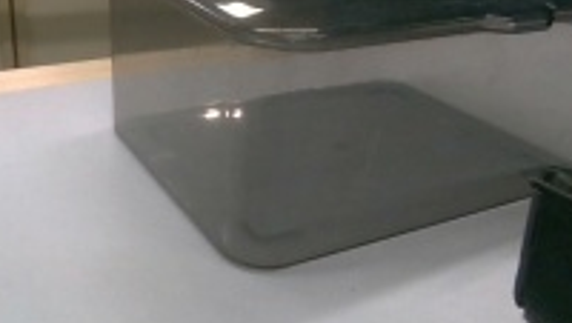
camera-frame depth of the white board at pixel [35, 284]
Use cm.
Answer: 22.8 cm
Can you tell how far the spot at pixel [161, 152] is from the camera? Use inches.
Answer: 11.6 in
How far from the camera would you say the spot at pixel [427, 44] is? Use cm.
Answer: 24.3 cm
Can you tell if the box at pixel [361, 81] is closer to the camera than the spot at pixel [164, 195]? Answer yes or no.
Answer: yes
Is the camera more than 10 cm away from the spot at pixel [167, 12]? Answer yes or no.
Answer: yes
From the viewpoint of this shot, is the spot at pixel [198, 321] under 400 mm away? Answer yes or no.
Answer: yes
